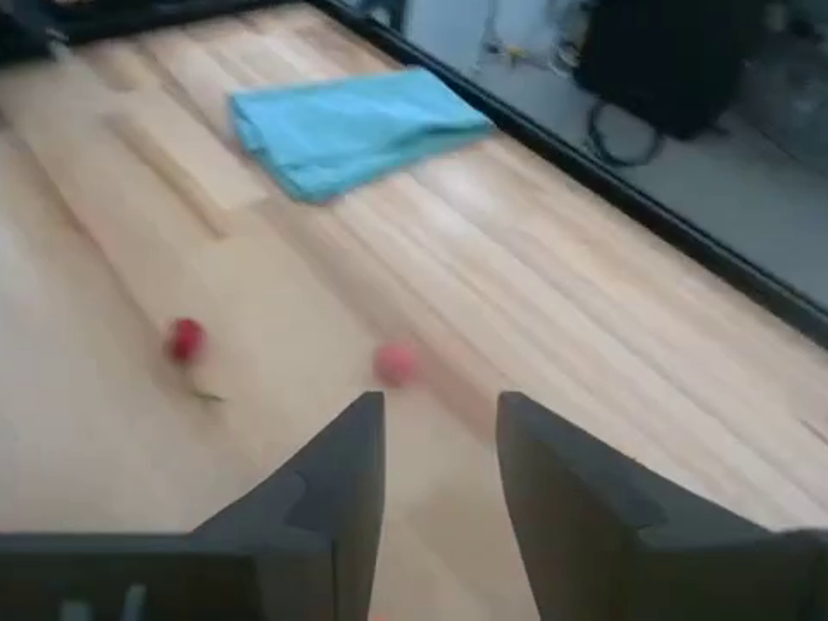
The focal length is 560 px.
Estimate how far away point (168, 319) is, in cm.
37.1
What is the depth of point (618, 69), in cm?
238.0
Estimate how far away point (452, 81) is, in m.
0.606
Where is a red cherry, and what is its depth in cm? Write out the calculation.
Pixel: (187, 333)
Edge pixels: (180, 363), (191, 319)
Size in the image = √((191 - 180)² + (363 - 319)²) = 45 px
Actual size ≈ 2.8 cm
Depth = focal length × actual size / size in the image = 560 × 2.8 / 45 = 34.8 cm
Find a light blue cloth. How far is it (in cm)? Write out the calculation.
Pixel: (333, 131)
Edge pixels: (249, 151), (485, 118)
Size in the image = √((485 - 249)² + (151 - 118)²) = 238 px
Actual size ≈ 23.3 cm
Depth = focal length × actual size / size in the image = 560 × 23.3 / 238 = 54.8 cm
